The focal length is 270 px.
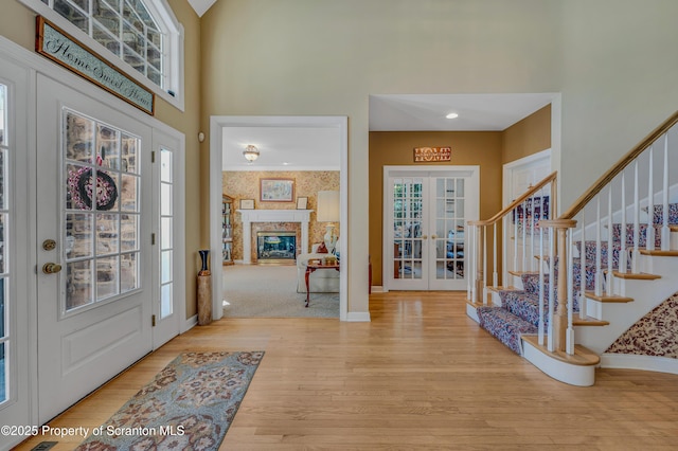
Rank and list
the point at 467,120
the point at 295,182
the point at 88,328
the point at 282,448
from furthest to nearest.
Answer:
the point at 295,182 > the point at 467,120 > the point at 88,328 > the point at 282,448

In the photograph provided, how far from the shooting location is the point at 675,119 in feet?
6.87

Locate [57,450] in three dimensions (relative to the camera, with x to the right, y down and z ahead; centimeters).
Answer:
(-144, 115, 141)

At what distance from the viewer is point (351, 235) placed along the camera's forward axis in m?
3.15

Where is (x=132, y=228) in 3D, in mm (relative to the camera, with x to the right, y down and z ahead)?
(-1670, 21, 2229)

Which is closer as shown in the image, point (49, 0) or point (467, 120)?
point (49, 0)

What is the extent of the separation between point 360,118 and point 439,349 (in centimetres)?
251

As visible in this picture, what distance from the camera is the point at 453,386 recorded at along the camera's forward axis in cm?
191

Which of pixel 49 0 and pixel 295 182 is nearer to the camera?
pixel 49 0

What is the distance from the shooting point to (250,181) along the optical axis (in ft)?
24.6

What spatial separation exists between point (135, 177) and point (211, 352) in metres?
1.61

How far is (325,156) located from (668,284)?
5.70 meters

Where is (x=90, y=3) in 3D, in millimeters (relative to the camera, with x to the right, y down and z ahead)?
(-1711, -1528, 1894)

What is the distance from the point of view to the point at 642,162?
290 cm

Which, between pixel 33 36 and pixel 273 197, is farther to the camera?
pixel 273 197

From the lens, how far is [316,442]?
1.45 m

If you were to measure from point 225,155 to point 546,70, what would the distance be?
19.2ft

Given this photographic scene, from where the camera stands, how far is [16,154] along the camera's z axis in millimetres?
1428

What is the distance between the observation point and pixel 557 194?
3.17 metres

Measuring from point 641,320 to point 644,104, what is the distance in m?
2.33

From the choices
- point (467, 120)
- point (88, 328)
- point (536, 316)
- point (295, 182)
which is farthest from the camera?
point (295, 182)

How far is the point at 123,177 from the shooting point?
213 cm

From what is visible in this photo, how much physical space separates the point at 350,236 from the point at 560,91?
2876 millimetres
